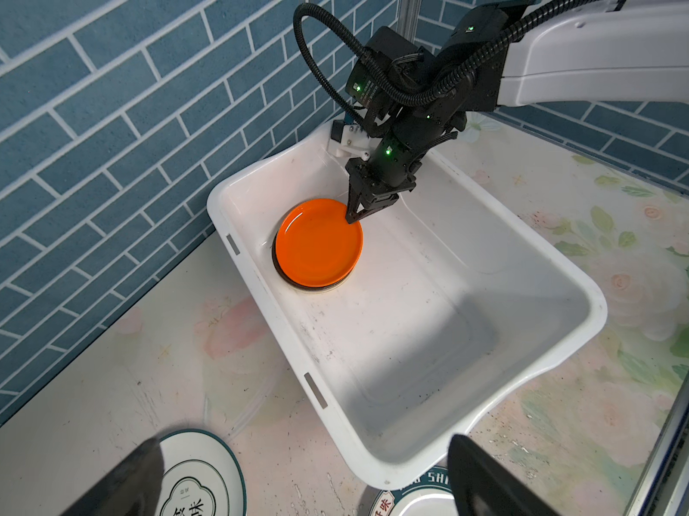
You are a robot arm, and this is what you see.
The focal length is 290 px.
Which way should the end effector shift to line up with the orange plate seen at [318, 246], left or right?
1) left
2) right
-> 2
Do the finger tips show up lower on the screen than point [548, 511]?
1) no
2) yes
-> 1
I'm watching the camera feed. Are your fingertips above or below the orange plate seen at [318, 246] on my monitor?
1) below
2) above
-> 1
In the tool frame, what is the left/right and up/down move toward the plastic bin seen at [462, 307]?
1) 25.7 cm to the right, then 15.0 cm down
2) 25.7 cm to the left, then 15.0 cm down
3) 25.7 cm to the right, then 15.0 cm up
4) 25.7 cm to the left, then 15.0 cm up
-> 1
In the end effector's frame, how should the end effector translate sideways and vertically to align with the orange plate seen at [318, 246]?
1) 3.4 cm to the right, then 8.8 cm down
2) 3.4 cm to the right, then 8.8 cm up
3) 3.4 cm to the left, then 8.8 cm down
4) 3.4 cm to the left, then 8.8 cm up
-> 1
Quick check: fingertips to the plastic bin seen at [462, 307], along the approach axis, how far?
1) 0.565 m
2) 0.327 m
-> 2
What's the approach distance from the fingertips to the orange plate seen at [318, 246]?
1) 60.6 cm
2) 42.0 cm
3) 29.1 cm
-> 2
